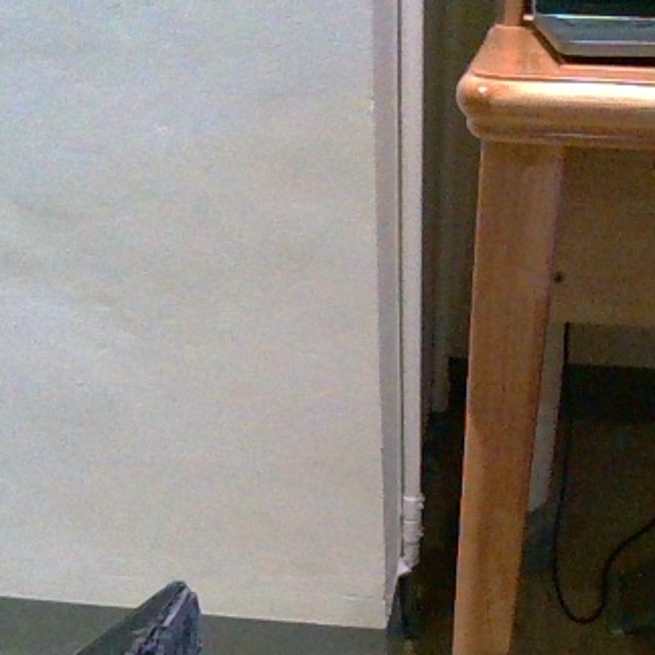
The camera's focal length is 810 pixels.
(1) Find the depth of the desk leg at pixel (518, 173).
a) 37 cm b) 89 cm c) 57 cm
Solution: a) 37 cm
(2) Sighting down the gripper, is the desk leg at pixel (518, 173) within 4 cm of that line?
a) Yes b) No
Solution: a) Yes
